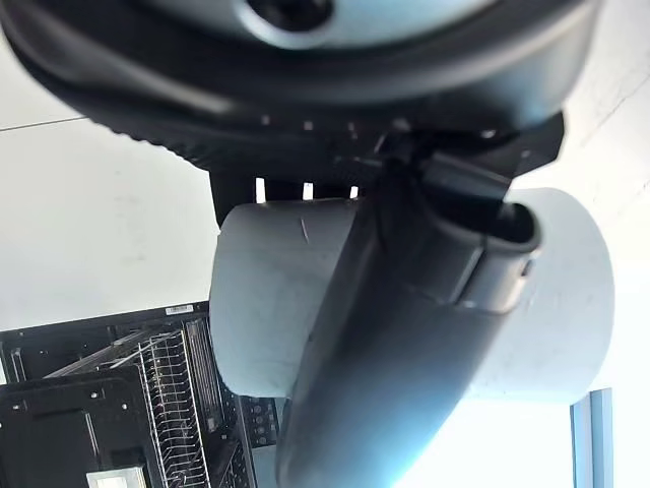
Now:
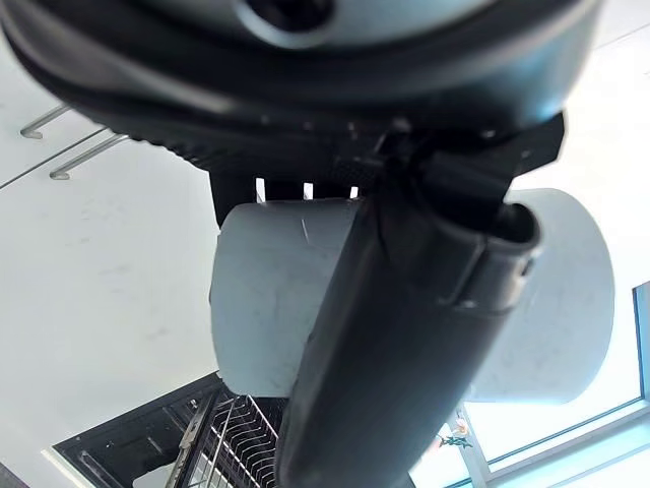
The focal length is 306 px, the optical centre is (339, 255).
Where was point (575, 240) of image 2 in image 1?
moved
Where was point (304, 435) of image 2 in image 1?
on the gripper
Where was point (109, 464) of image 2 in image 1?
[35, 365]
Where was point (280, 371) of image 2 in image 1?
moved
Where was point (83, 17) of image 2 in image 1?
on the gripper
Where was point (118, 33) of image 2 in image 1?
on the gripper
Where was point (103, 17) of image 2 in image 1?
on the gripper
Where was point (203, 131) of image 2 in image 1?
on the gripper
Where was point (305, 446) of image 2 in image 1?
on the gripper
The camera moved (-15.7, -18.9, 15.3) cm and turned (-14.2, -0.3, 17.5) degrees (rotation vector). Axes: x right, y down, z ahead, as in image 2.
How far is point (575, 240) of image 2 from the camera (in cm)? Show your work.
In image 1: it moved, so can't triangulate
Depth ≈ 9.4 cm
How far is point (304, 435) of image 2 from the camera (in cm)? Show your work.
In image 1: it moves with the camera, so can't triangulate
Depth ≈ 7.0 cm
